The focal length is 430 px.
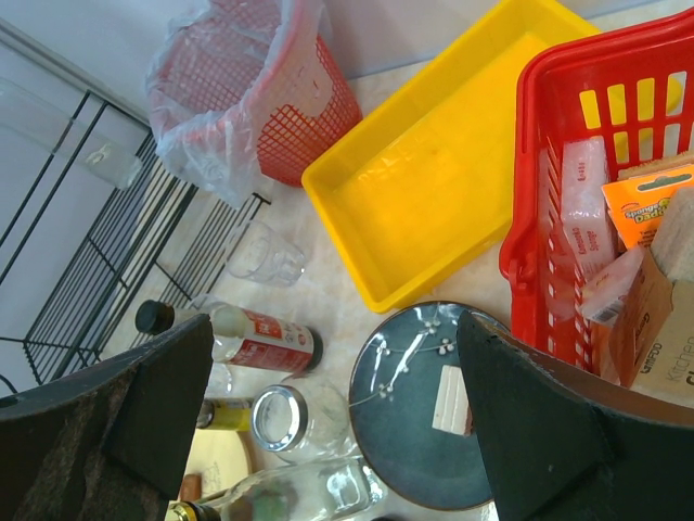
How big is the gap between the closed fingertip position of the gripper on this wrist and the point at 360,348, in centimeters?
40.7

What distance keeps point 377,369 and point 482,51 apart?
16.92 inches

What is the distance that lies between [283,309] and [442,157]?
1.020 feet

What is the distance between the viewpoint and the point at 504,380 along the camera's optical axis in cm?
10.6

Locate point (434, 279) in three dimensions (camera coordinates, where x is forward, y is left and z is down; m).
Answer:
(0.480, -0.099, 0.017)

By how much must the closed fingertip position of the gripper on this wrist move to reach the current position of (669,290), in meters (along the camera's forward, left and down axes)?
(0.088, -0.186, -0.005)

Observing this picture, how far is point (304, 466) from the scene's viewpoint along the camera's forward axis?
0.40m

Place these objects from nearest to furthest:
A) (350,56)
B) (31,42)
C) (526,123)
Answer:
(526,123)
(350,56)
(31,42)

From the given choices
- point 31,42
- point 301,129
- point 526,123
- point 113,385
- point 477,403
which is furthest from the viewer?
point 31,42

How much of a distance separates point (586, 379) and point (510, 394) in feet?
0.06

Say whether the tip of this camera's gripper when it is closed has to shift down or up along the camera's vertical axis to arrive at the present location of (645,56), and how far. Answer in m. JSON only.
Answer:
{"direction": "up", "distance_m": 0.142}

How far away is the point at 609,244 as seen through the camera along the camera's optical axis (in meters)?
0.32

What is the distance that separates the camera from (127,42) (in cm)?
73.3

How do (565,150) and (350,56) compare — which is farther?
(350,56)

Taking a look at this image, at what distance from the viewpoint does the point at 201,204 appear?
31.43 inches

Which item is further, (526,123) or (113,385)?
(526,123)

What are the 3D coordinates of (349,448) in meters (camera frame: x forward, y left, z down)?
(0.500, -0.003, 0.218)

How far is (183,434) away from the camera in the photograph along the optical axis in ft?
0.39

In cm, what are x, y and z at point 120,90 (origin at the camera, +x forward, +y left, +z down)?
(88.1, 47.3, -36.3)

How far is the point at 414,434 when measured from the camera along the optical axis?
0.47 m

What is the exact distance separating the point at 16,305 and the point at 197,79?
0.55 m

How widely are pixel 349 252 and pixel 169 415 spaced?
0.43 meters

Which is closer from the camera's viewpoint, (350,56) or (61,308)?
(350,56)

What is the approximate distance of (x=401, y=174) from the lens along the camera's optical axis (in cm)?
59.1

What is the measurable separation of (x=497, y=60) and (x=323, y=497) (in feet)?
1.87

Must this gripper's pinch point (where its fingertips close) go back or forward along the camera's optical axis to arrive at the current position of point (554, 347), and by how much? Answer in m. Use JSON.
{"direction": "forward", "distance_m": 0.114}

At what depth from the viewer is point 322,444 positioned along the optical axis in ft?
1.54
